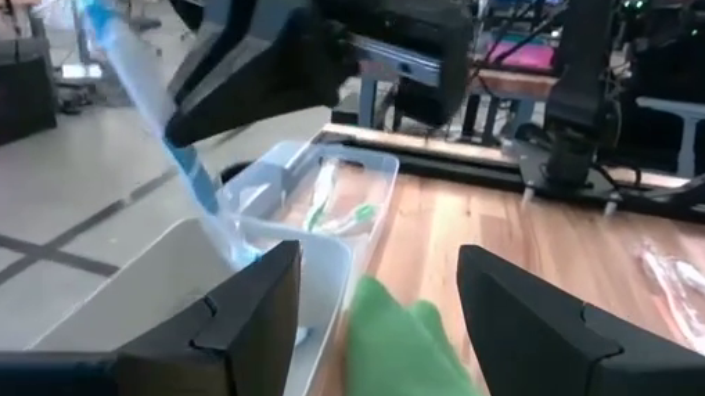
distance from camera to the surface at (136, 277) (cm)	29.5
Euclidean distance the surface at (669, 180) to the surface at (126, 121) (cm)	370.7
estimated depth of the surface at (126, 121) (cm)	354.0
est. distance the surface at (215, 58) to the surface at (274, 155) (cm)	33.4
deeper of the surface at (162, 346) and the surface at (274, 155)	surface at (274, 155)
